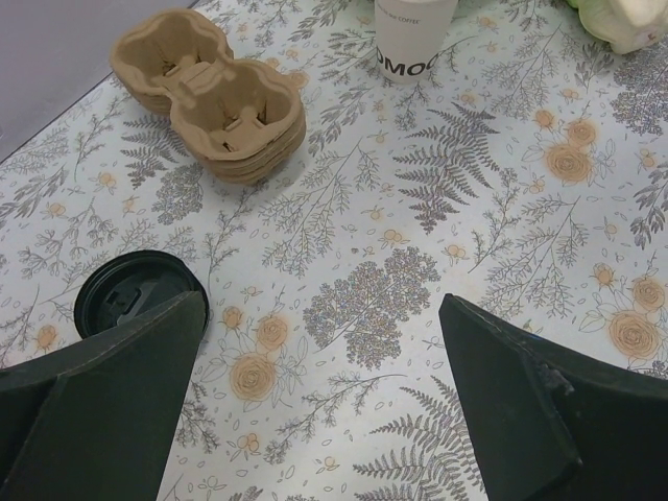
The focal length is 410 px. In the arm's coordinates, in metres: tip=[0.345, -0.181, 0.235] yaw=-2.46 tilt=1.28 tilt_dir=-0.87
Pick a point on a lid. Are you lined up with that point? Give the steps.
Lid: pixel (138, 281)
Where the gripper would land if lowered vertically: (337, 374)
Offset right in the picture ~ -0.168 m
Offset up in the picture ~ 0.072 m
Picture right, in the arm's axes = (cos(yaw), sin(yaw)) = (cos(-2.46), sin(-2.46)) = (-0.777, -0.630)
Picture up, in the arm's axes = (-sin(yaw), cos(yaw)) = (0.630, -0.777)
Move = offset right * picture right + offset up * picture up = -0.168 * (-0.777, -0.630) + 0.072 * (0.630, -0.777) = (0.176, 0.050) m
New position = tip + move = (0.345, -0.181) + (0.176, 0.050) = (0.521, -0.131) m
Distance to move = sqrt(0.176**2 + 0.050**2) = 0.183 m
Lined up (within 0.02 m)? 0.183 >= 0.02, so no
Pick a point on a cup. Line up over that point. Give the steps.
Cup: pixel (411, 26)
Where the gripper would land if lowered vertically: (337, 374)
Offset right in the picture ~ 0.071 m
Offset up in the picture ~ 0.289 m
Picture right, in the arm's axes = (cos(yaw), sin(yaw)) = (cos(-2.46), sin(-2.46)) = (-0.777, -0.630)
Picture up, in the arm's axes = (-sin(yaw), cos(yaw)) = (0.630, -0.777)
Move = offset right * picture right + offset up * picture up = 0.071 * (-0.777, -0.630) + 0.289 * (0.630, -0.777) = (0.127, -0.269) m
New position = tip + move = (0.345, -0.181) + (0.127, -0.269) = (0.472, -0.450) m
Distance to move = sqrt(0.127**2 + (-0.269)**2) = 0.297 m
Already lined up (within 0.02 m)? 0.297 >= 0.02, so no
